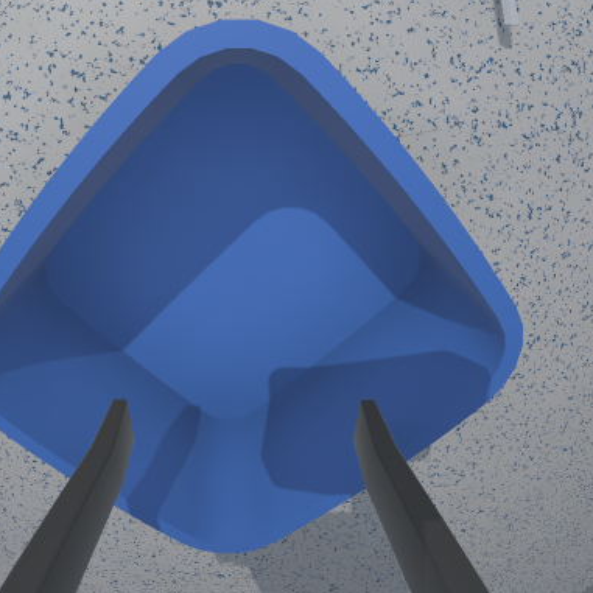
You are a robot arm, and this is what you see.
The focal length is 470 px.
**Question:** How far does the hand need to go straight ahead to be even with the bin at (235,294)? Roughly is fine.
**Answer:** Approx. 0.06 meters.

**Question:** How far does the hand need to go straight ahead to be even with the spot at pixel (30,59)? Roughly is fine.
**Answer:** Approx. 0.07 meters.

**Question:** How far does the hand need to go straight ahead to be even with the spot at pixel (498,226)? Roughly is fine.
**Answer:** Approx. 0.07 meters.

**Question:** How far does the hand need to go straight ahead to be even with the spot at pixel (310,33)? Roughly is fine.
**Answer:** Approx. 0.07 meters.

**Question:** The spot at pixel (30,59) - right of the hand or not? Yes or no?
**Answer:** no

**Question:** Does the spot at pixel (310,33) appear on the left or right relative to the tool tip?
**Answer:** From what I can see, right.

